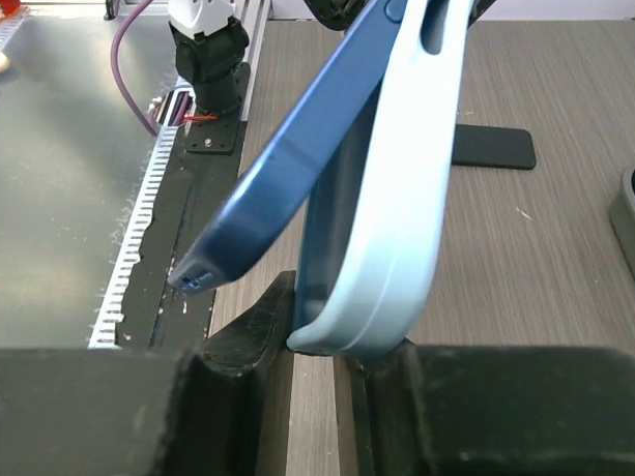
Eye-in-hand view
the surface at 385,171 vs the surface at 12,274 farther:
the surface at 12,274
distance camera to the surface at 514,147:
0.554 m
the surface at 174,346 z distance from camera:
0.433 m
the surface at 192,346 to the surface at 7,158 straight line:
0.416 m
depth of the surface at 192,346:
0.433 m
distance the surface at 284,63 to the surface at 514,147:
0.387 m
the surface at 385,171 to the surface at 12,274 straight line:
0.565 m
